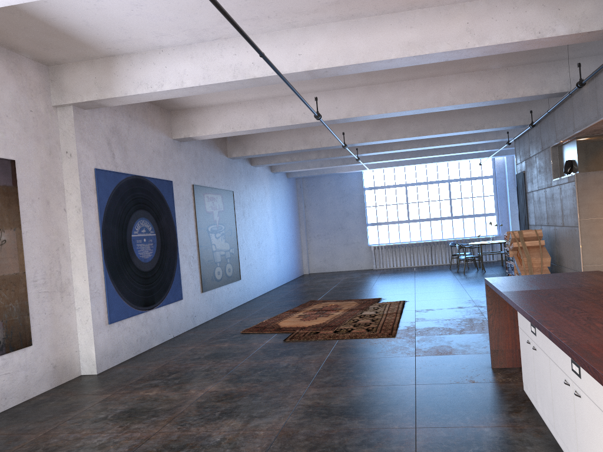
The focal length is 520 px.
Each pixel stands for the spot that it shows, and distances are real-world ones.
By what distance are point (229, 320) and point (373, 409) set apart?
598 centimetres

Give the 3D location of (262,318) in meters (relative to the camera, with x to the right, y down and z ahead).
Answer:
(-1.17, 1.56, 10.09)

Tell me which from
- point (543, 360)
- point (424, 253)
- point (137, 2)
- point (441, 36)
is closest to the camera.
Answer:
point (543, 360)

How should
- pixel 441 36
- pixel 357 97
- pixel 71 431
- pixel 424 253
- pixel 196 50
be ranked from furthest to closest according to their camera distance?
pixel 424 253
pixel 357 97
pixel 196 50
pixel 441 36
pixel 71 431

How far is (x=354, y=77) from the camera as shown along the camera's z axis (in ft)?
27.0

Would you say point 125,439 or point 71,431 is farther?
point 71,431

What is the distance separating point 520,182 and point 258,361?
302 inches

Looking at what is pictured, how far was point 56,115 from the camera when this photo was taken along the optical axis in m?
6.69

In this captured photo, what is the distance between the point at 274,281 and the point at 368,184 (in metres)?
5.89

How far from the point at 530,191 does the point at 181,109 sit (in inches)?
283

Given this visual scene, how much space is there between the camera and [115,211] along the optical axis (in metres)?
7.42

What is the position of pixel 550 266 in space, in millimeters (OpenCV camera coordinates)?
(4232, 539, 9713)

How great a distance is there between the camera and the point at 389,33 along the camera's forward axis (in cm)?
586

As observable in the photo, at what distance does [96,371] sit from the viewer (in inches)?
265

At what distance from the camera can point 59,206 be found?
6.60 meters

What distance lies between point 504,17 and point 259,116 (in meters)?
4.65

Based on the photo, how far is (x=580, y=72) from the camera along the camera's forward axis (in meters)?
6.99

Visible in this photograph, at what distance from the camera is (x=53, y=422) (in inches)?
196

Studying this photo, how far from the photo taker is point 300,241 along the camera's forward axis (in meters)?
19.2

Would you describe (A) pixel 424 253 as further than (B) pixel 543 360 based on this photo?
Yes

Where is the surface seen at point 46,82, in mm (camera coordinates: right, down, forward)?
(-3481, -1948, 6539)

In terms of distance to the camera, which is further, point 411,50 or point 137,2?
point 411,50

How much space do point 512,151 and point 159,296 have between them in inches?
490
